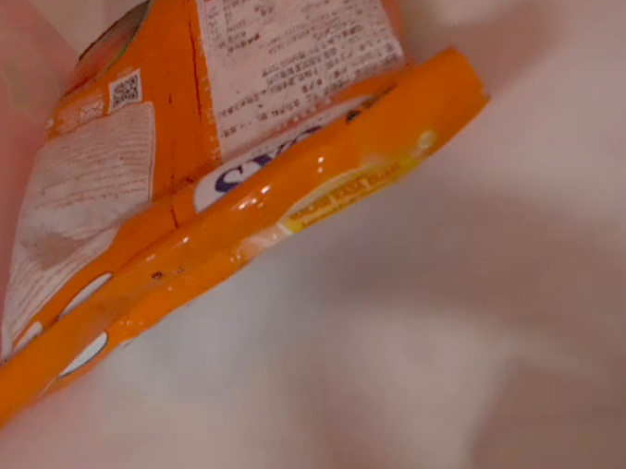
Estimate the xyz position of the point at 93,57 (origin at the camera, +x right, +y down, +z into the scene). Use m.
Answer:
(-0.082, -0.061, 0.217)

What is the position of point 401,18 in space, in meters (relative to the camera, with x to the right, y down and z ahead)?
(0.024, -0.056, 0.172)

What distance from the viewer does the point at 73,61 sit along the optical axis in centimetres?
23.5

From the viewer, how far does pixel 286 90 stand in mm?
166

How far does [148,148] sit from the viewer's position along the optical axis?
175 millimetres

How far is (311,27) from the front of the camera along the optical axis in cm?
17.3

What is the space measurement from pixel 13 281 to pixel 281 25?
0.110 metres

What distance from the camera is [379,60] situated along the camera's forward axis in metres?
0.162

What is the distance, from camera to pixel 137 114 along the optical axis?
18.3 centimetres

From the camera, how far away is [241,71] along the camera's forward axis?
0.572 feet

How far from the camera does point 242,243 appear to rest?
157mm
